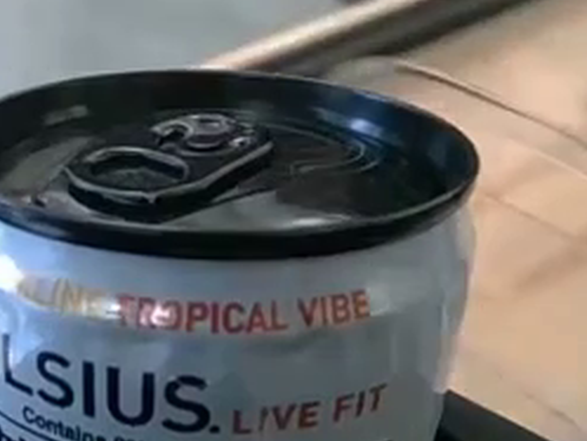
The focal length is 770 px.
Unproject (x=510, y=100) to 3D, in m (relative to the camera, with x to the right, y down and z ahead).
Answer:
(0.110, -0.062, 0.439)

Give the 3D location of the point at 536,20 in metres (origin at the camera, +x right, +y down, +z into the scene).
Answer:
(0.134, -0.114, 0.485)

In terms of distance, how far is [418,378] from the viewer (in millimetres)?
71

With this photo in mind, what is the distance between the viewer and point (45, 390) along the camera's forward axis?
62 mm

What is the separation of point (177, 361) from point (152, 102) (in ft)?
0.140

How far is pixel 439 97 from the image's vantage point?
42.9cm

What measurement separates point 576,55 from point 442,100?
9.3 cm

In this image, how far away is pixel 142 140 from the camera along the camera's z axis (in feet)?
0.281

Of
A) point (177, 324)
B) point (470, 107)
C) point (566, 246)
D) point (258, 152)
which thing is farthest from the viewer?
point (470, 107)

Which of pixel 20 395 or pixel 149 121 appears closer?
pixel 20 395

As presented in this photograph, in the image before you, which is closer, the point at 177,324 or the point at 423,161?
the point at 177,324

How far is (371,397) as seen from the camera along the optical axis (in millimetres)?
67

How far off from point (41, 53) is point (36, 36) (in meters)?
0.054

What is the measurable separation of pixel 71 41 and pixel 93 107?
1.650 meters

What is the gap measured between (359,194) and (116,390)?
0.105ft

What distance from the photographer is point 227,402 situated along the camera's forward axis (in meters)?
0.062

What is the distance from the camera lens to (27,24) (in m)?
1.634

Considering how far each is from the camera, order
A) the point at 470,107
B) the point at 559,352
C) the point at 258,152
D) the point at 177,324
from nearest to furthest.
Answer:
the point at 177,324 < the point at 258,152 < the point at 559,352 < the point at 470,107

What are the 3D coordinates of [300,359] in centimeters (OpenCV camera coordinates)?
(0.0, 1.1, 6.2)

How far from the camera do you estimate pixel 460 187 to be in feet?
0.234

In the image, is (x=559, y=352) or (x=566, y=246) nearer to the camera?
(x=559, y=352)

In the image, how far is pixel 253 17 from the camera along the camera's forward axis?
1789 mm
